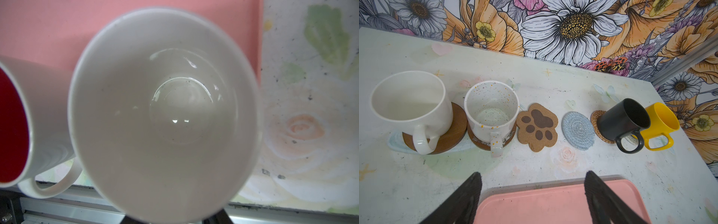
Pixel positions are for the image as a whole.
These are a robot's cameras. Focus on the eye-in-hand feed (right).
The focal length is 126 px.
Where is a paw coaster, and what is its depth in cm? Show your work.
Position in the image: (537, 127)
Opposite edges: (526, 144), (549, 110)
Size in pixels = sqrt((549 - 526)^2 + (144 - 110)^2) = 41 px
Real size ≈ 11.4 cm
Distance = focal length * real size / size in pixels = 126 * 11.4 / 41 = 35.0 cm
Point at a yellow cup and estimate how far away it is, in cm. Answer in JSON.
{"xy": [662, 124], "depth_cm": 33.0}
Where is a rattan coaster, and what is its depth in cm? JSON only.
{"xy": [597, 120], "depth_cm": 40.1}
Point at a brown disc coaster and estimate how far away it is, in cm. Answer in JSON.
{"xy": [450, 133], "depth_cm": 25.8}
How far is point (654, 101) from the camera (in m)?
0.566
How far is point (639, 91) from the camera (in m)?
0.572
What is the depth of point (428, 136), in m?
0.211
